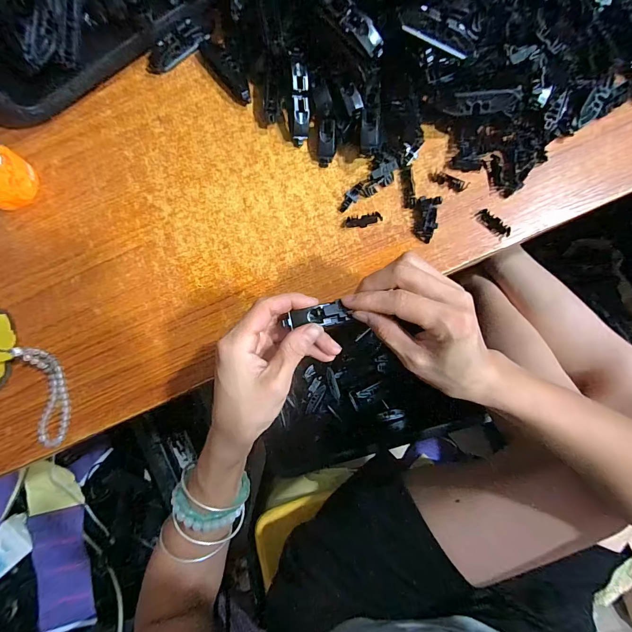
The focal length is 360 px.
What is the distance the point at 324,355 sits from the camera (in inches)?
11.31

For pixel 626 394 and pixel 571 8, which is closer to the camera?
pixel 571 8

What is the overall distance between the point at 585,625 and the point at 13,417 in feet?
2.141

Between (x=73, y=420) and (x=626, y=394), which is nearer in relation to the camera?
(x=73, y=420)

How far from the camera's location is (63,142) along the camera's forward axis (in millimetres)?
379

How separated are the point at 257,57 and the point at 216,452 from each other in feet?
1.211

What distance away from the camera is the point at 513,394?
259mm

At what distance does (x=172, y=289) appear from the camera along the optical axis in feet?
1.178

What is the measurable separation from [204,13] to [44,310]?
34.5cm

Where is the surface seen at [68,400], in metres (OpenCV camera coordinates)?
(-0.245, 0.084, 0.351)

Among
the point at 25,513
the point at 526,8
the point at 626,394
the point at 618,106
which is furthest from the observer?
the point at 25,513

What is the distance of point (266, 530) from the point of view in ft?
1.694

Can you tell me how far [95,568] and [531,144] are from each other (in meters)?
0.936

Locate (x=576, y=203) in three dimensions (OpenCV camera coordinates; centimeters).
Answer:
(25.6, -11.1, 35.0)

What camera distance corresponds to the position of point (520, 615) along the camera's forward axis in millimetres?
381

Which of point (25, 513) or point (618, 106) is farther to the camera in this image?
point (25, 513)

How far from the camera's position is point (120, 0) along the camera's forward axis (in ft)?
1.074

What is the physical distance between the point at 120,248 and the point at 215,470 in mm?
244

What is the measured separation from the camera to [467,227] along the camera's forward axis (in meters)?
0.353

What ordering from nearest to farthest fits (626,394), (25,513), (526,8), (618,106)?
(526,8) → (618,106) → (626,394) → (25,513)

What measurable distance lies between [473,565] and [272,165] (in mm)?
427

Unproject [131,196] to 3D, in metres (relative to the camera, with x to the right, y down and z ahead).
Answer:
(-0.192, -0.125, 0.369)

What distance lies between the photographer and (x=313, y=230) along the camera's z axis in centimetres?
36.0
